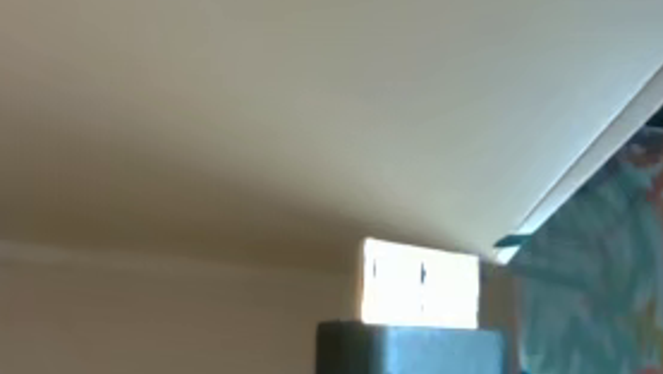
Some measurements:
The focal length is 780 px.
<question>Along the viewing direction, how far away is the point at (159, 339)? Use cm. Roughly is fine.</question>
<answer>109</answer>
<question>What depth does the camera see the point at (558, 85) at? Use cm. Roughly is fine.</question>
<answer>70</answer>
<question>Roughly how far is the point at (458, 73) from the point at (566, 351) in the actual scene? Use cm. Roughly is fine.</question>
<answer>219</answer>
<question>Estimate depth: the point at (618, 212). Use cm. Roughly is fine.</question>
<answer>291</answer>
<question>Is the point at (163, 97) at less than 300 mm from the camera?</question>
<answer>no</answer>
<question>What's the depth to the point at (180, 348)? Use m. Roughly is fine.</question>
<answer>1.09</answer>
